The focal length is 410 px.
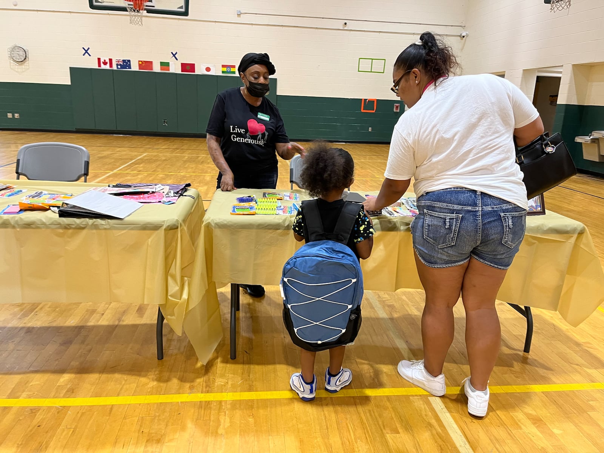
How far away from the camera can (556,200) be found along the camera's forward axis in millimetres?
6086

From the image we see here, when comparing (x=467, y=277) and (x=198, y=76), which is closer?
(x=467, y=277)

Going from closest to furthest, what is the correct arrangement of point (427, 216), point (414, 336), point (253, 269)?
1. point (427, 216)
2. point (253, 269)
3. point (414, 336)

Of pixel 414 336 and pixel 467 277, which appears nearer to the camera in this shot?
pixel 467 277

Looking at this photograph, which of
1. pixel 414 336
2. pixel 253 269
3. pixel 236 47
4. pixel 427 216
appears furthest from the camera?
pixel 236 47

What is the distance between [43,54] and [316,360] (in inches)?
474

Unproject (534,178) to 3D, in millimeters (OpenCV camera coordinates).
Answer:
(964, -199, 1691)

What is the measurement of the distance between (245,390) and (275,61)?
1076 cm

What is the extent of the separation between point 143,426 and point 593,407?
1.92m

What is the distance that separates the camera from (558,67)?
845 centimetres

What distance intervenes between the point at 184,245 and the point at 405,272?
1.07 meters

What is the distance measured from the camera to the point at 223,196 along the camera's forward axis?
2273mm

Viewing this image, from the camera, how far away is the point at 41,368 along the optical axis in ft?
6.26

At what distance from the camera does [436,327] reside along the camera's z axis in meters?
1.72

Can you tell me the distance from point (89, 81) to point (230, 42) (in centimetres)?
389

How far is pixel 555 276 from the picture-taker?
78.3 inches

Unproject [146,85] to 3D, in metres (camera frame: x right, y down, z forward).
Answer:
(-4.20, -3.81, 11.02)

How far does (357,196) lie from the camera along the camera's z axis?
224 cm

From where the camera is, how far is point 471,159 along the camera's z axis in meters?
1.45

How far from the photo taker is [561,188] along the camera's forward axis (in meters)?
7.16

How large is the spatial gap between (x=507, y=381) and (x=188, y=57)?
11118 mm

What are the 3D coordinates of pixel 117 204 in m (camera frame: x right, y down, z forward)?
(-0.86, -0.10, 1.90)

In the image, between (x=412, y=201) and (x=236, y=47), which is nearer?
(x=412, y=201)
